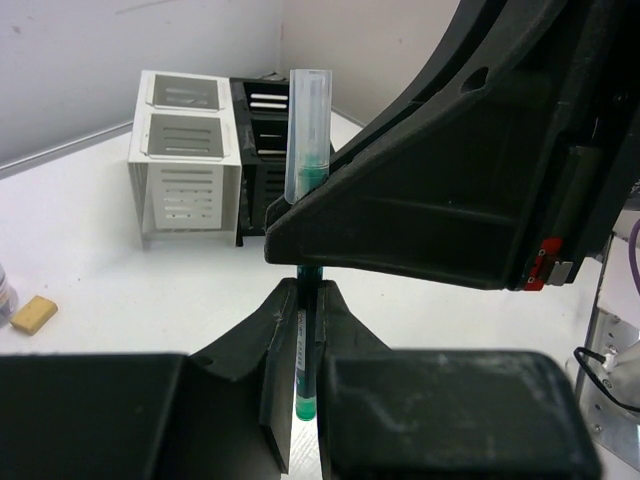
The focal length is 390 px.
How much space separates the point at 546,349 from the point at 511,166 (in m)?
0.447

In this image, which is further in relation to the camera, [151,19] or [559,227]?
[151,19]

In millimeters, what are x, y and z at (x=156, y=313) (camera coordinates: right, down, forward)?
(-173, 71, 406)

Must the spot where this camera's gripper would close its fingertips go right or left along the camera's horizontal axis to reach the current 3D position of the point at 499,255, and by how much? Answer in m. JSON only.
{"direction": "right", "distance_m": 0.063}

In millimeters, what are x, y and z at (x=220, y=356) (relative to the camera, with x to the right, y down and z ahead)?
(-20, 22, 78)

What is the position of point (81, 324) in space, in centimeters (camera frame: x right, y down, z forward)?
(-23.8, 7.9, 38.2)

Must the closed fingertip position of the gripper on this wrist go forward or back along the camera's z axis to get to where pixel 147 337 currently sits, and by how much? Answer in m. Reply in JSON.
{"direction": "forward", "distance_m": 0.238}

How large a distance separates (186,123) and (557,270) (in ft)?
1.365

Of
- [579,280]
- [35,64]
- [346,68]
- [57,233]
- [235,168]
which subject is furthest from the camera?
[346,68]

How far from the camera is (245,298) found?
1.445 ft

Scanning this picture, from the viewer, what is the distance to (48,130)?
570 mm

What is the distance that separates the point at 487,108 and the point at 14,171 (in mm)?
608

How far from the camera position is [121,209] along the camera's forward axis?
1.616 feet

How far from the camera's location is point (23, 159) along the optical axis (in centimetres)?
54.5

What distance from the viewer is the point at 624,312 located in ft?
1.755

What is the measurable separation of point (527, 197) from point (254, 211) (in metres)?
0.376

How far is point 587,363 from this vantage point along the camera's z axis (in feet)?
1.505

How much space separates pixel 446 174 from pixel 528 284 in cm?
4.7

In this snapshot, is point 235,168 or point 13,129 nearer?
point 235,168

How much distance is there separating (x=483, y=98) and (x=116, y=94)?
2.207 ft

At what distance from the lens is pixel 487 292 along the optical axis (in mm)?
522

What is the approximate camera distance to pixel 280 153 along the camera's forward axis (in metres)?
0.497

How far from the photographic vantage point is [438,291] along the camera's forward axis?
50.5cm

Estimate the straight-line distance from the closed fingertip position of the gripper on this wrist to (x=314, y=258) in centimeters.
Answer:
2.1

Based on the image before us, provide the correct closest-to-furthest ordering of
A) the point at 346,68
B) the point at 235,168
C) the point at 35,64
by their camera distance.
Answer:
1. the point at 235,168
2. the point at 35,64
3. the point at 346,68

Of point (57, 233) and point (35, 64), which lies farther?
point (35, 64)

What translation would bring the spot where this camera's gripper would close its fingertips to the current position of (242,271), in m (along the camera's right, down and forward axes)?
(-0.090, 0.015, 0.316)
